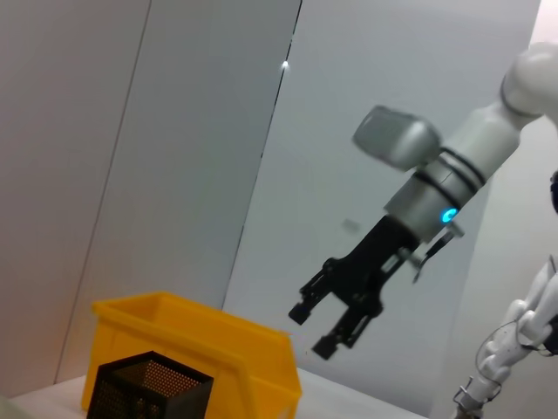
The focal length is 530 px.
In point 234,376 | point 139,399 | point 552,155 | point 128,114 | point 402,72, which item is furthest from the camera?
point 552,155

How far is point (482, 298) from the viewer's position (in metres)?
2.420

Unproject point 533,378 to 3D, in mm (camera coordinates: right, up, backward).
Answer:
(1134, -727, -2340)

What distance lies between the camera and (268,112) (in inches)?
38.25

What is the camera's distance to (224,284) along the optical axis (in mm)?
980

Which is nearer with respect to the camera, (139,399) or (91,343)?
(139,399)

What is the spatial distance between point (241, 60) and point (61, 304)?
456mm

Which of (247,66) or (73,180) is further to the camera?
(247,66)

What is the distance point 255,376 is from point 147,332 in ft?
0.527

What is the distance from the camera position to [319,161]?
957 mm

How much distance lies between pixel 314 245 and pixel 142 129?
411 mm

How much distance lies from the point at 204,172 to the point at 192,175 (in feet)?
0.108

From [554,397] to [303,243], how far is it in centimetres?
192.1

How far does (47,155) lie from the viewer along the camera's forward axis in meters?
0.531

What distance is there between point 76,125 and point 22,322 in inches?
8.36

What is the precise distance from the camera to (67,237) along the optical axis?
58.4 cm

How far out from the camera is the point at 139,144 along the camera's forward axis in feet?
2.154

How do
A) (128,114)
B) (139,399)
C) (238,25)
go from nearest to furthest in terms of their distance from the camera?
1. (139,399)
2. (128,114)
3. (238,25)

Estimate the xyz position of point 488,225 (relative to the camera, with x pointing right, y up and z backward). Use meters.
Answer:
(0.983, -0.063, -2.443)

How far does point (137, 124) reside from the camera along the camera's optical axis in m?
0.644

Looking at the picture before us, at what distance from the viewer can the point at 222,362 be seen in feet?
1.705

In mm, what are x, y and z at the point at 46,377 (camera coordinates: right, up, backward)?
(-258, -189, -612)

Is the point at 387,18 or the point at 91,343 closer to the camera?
the point at 91,343
